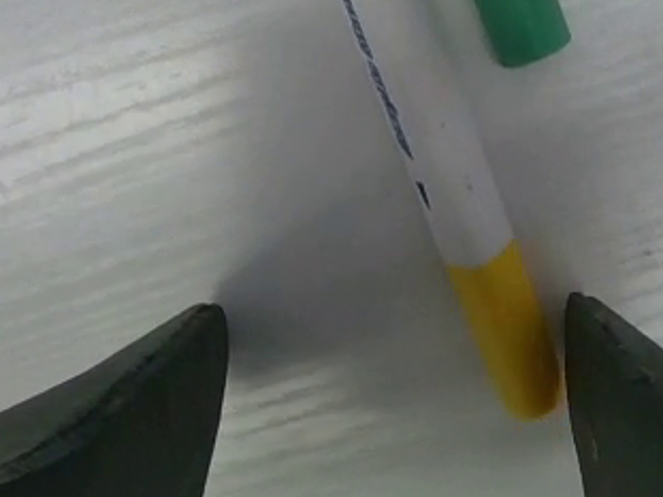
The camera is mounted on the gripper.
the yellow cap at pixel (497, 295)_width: 1.2 cm
